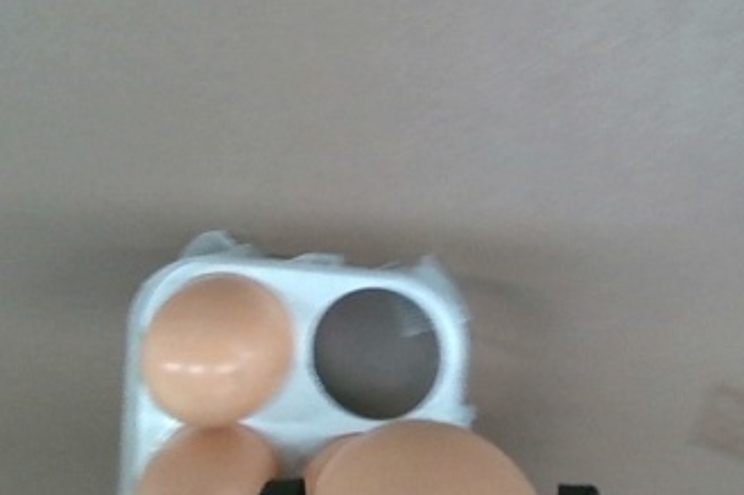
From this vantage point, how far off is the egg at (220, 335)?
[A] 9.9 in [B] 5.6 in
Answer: [A]
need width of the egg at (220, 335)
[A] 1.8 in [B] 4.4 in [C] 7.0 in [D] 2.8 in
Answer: [A]
